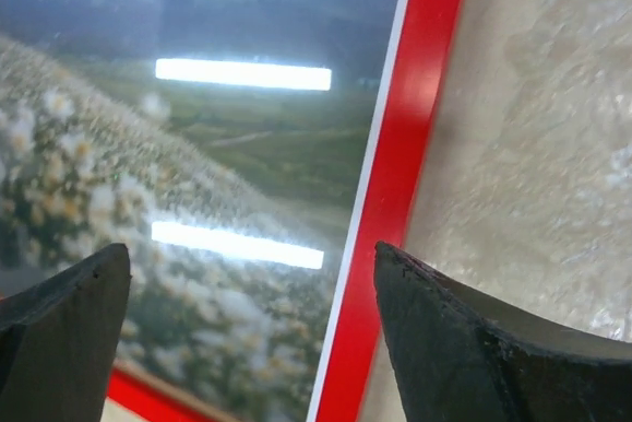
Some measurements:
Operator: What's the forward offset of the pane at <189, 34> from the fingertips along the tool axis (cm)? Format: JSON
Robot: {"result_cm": 15.2}
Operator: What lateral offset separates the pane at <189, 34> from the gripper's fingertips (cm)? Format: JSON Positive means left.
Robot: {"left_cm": 3.6}
